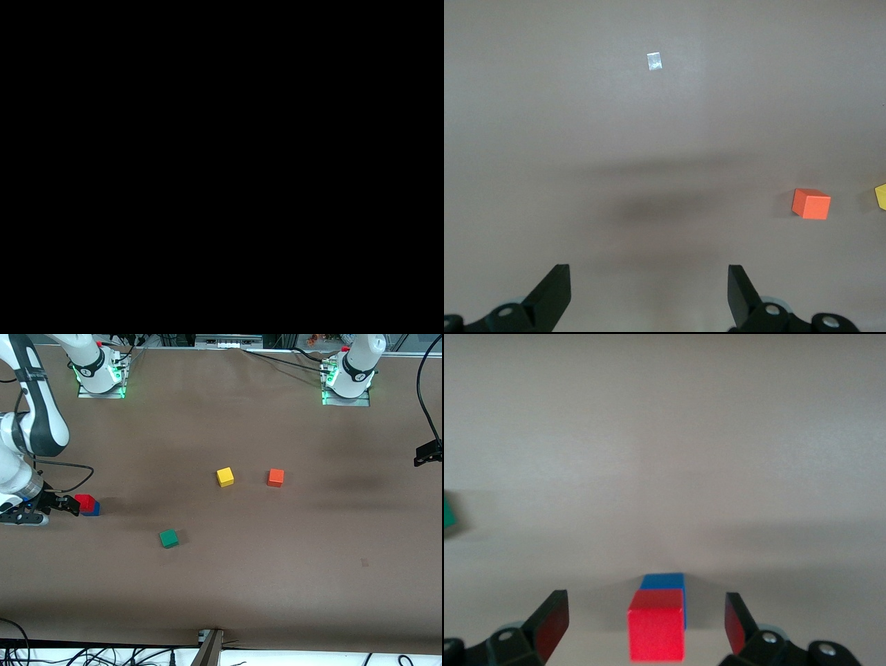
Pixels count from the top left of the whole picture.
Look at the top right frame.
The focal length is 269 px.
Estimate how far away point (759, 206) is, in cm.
57.6
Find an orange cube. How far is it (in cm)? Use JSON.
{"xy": [810, 204], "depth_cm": 52.6}
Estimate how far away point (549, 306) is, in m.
0.123
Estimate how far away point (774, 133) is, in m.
0.542
